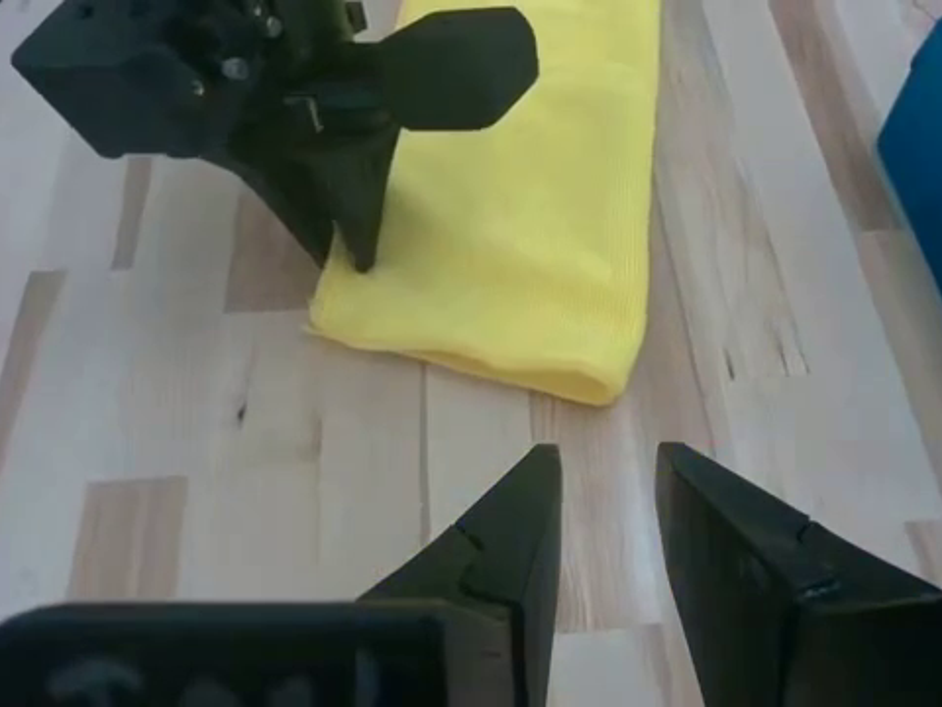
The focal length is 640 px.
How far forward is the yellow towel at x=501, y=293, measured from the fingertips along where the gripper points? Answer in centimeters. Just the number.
19.3
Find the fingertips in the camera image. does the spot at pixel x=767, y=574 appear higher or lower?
lower
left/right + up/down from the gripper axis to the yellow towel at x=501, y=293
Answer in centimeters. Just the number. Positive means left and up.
(3.3, -2.2)
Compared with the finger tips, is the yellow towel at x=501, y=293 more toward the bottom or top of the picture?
top
